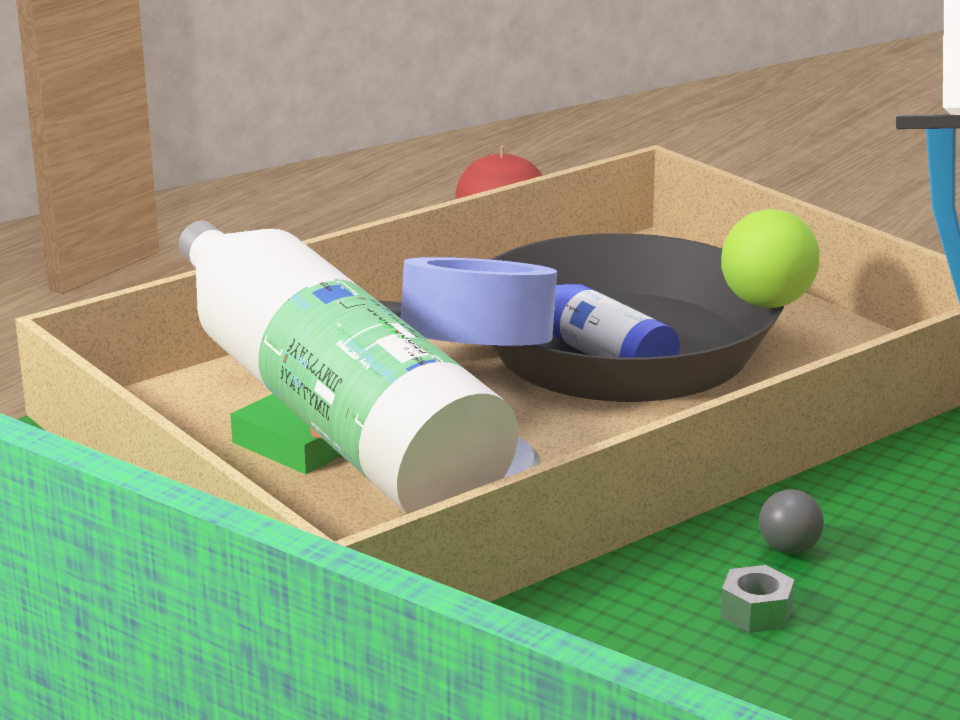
How far away does the nut at (757, 598) sit from the point where this was shot? Tell me briefly. Answer: 1.13 m from the camera.
Estimate how far from the lens the bottle at (349, 366) is. Tell me briefly. Answer: 1.16 m.
depth of the ball at (791, 521)
Tell me briefly. Answer: The depth is 1.19 m.
